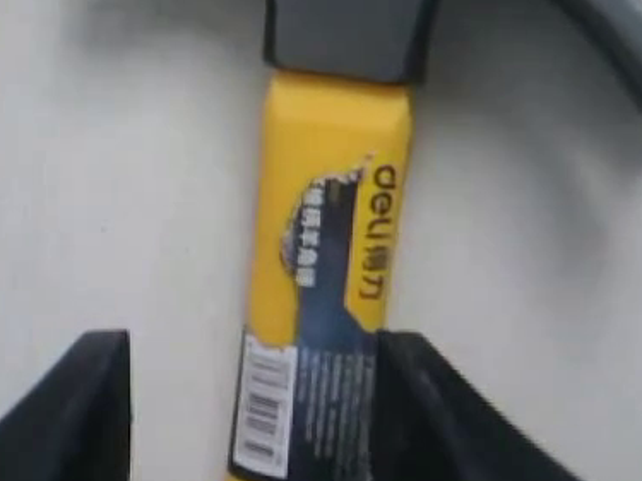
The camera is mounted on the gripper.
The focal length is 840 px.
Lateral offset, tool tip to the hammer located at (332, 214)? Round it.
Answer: Right 1cm.
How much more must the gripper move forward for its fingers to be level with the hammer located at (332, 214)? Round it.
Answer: About 2cm.
